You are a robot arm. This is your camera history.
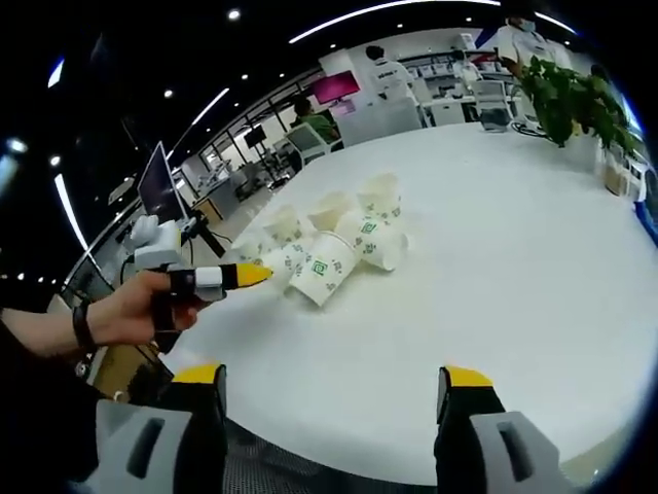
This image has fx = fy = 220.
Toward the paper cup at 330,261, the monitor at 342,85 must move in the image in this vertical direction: down.
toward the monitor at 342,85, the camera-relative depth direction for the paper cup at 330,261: farther
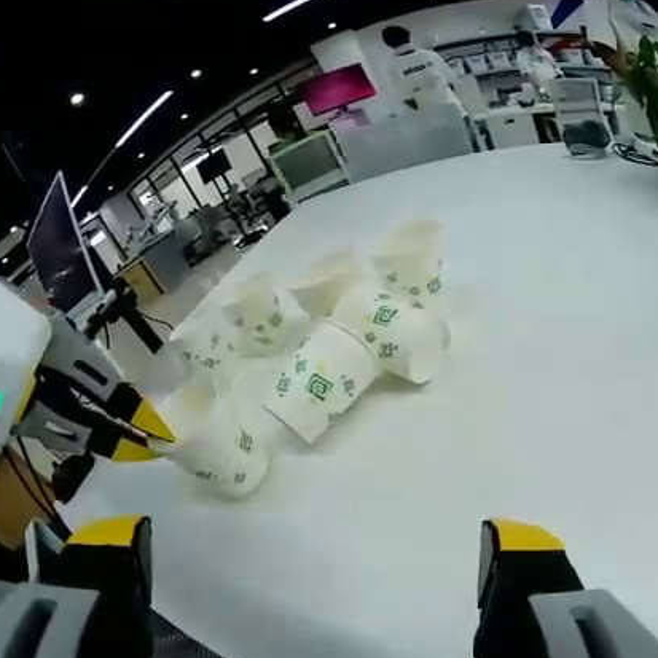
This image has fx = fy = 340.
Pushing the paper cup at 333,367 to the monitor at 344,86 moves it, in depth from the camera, farther
